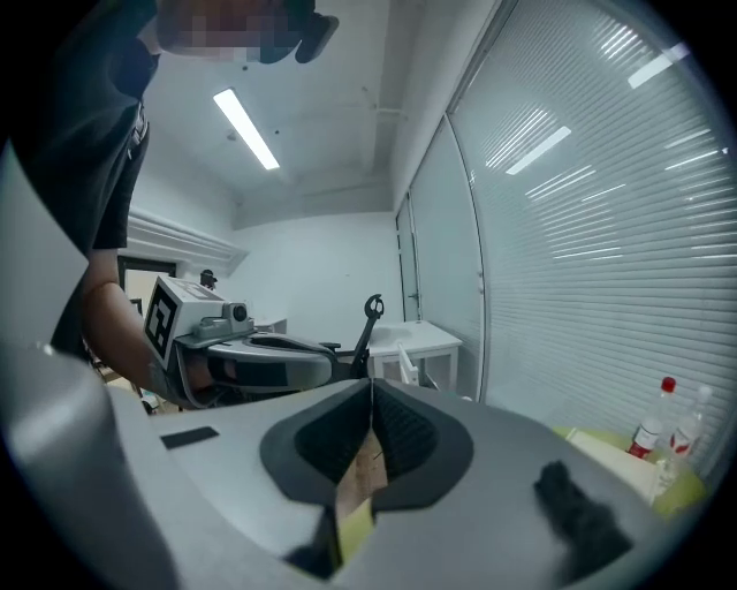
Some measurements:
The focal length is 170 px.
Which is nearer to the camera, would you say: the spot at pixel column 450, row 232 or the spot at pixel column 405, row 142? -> spot at pixel column 450, row 232
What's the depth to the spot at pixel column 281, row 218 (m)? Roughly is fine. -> 2.8
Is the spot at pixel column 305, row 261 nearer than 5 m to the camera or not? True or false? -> true
